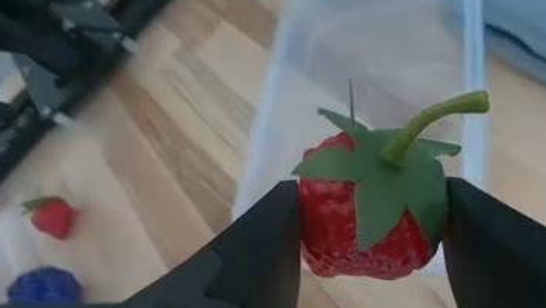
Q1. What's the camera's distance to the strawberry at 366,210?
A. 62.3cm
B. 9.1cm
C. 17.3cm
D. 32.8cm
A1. B.

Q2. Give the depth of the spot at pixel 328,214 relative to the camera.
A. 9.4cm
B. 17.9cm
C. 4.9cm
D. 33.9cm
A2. A.

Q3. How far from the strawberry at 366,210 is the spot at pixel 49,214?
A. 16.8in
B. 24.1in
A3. A.

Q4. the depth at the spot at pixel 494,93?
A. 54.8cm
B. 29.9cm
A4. B.

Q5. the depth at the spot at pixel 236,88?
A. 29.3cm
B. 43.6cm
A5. B.

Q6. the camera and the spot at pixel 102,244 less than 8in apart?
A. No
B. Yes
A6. A.

